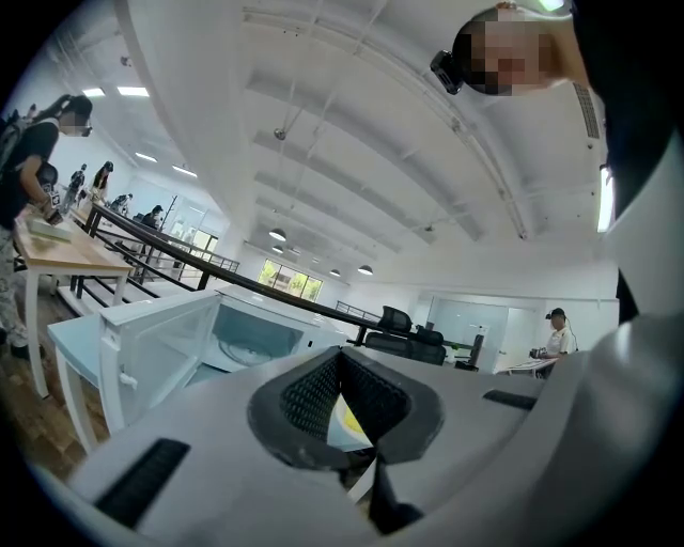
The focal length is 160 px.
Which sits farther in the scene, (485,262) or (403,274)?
(403,274)

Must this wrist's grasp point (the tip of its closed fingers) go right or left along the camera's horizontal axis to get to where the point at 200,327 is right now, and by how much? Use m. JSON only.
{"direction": "left", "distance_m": 0.393}

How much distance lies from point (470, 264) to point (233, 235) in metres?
7.472

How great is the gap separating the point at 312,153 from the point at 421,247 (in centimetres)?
415.2

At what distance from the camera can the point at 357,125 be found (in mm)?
2063

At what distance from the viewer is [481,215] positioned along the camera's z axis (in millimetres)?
2786

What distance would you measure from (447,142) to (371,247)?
432.5 cm

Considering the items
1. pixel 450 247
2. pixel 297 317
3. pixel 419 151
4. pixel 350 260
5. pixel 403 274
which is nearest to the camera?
pixel 297 317

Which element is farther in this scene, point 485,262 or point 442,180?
point 485,262

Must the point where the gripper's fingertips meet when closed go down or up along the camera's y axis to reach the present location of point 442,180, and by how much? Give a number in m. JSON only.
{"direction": "up", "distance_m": 1.799}

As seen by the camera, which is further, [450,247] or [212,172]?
[450,247]

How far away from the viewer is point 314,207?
458.6 centimetres

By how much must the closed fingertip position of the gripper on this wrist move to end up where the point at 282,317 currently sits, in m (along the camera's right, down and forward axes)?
(-0.196, 0.090, 0.371)

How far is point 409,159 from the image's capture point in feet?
7.980

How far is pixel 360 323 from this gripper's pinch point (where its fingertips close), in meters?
1.371

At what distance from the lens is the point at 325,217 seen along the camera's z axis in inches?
200.45

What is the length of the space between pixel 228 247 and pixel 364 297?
518.4 centimetres

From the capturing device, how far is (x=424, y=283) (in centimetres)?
432.2

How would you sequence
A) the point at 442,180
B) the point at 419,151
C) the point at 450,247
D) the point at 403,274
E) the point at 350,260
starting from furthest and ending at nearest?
the point at 350,260, the point at 403,274, the point at 450,247, the point at 442,180, the point at 419,151

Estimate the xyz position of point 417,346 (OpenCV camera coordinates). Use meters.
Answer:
(0.721, 0.719, 1.396)

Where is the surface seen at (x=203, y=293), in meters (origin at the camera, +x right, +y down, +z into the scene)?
(-0.349, 0.053, 0.330)

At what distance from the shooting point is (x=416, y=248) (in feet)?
16.622

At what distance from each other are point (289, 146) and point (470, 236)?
4.778 meters

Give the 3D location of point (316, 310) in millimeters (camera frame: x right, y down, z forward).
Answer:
(-212, 315, 1302)

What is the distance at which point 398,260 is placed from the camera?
544.3cm

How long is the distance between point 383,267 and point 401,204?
8.431 ft

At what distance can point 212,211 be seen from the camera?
4.360 m
